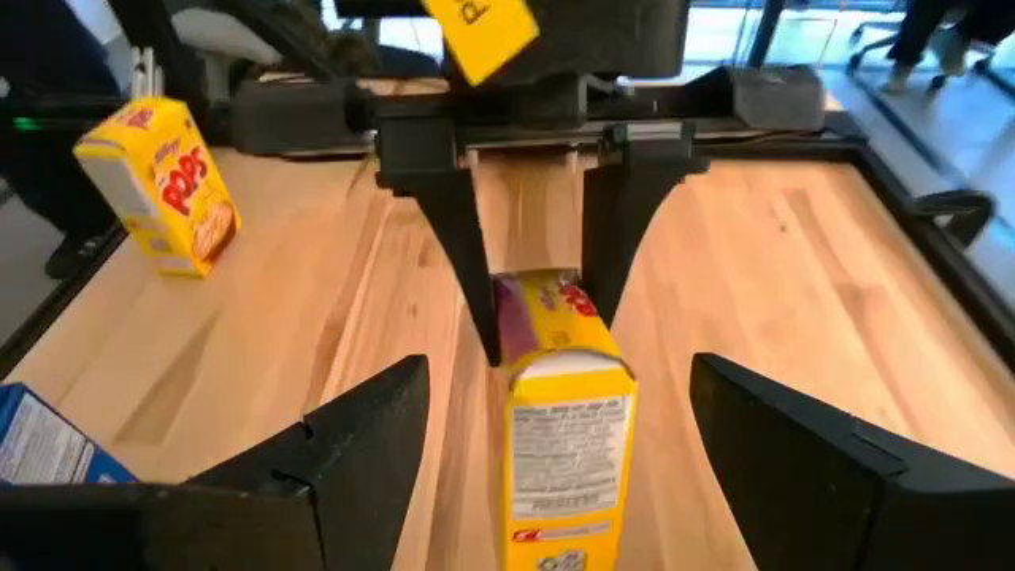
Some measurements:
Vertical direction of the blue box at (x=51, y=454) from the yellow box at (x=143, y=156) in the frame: down
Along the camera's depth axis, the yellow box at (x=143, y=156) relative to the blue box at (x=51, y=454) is farther.
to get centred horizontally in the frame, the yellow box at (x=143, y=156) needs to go right.
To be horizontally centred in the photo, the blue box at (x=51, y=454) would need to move right.
